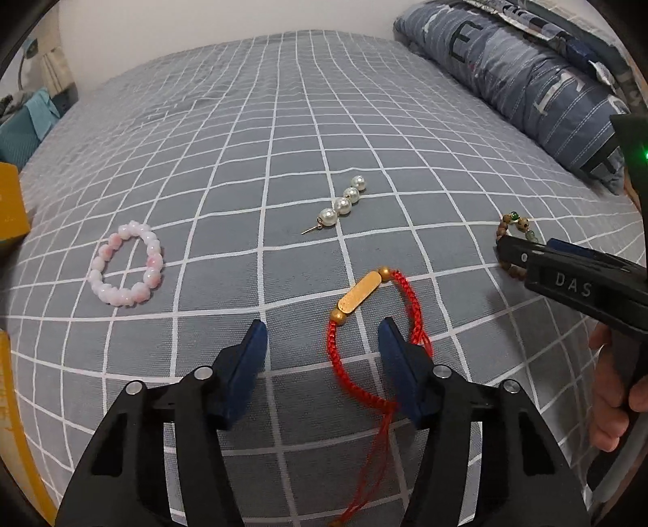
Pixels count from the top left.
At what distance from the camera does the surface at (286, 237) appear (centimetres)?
about 15.1 centimetres

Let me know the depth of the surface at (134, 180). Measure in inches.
about 7.8 inches

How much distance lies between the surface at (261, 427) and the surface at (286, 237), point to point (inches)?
about 4.2 inches

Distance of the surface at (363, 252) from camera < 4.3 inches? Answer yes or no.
no

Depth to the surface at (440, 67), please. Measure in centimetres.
about 54.8 centimetres

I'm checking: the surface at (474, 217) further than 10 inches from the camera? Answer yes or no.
no

